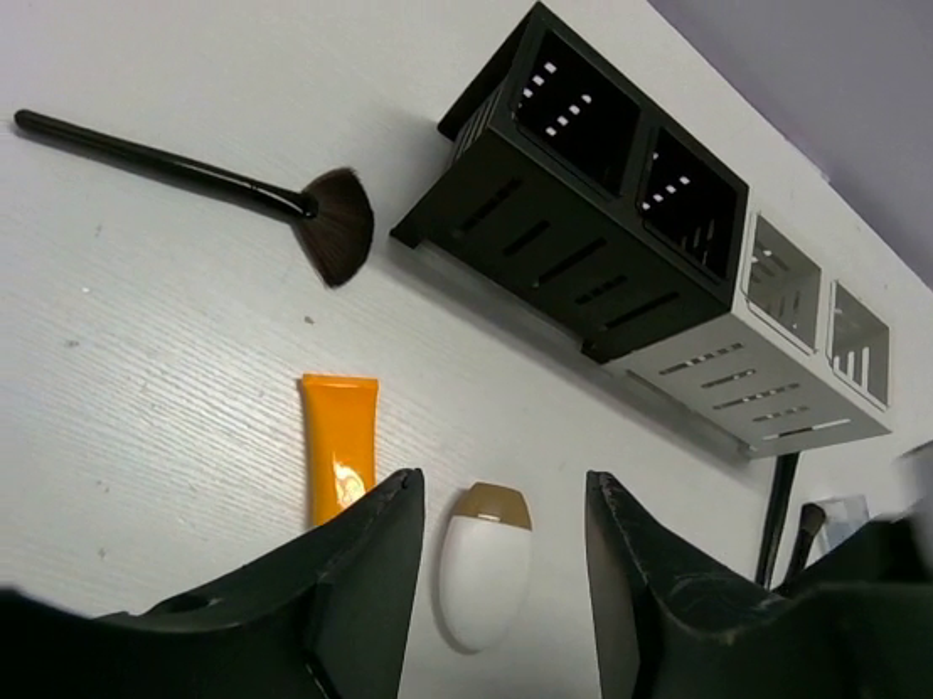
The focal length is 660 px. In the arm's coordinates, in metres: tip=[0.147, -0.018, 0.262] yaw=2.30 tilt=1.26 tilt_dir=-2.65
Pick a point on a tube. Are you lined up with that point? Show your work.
Tube: pixel (337, 447)
Spot straight below the gripper: (237, 555)
Error right in the image: about 0.043 m
Error up in the image: about 0.062 m
Image right, in the arm's axes = (cos(yaw), sin(yaw)) = (cos(2.30), sin(2.30)) = (-0.666, 0.746)
Image up, in the arm's axes = (-sin(yaw), cos(yaw)) = (-0.746, -0.666)
Move = error right * image right + error up * image up = 0.043 * (-0.666, 0.746) + 0.062 * (-0.746, -0.666) = (-0.075, -0.009) m
Goal = tip + move = (0.147, -0.018) + (-0.075, -0.009) = (0.072, -0.027) m
Distance to move = sqrt((-0.075)^2 + (-0.009)^2) = 0.076 m
Lined up (within 0.02 m)? 0.076 >= 0.02, so no
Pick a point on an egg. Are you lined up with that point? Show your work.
Egg: pixel (480, 565)
Spot straight below the gripper: (237, 555)
Error right in the image: about 0.136 m
Error up in the image: about 0.001 m
Image right, in the arm's axes = (cos(yaw), sin(yaw)) = (cos(2.30), sin(2.30)) = (-0.666, 0.746)
Image up, in the arm's axes = (-sin(yaw), cos(yaw)) = (-0.746, -0.666)
Move = error right * image right + error up * image up = 0.136 * (-0.666, 0.746) + 0.001 * (-0.746, -0.666) = (-0.091, 0.101) m
Goal = tip + move = (0.147, -0.018) + (-0.091, 0.101) = (0.056, 0.083) m
Distance to move = sqrt((-0.091)^2 + 0.101^2) = 0.136 m
Lined up (within 0.02 m)? 0.136 >= 0.02, so no
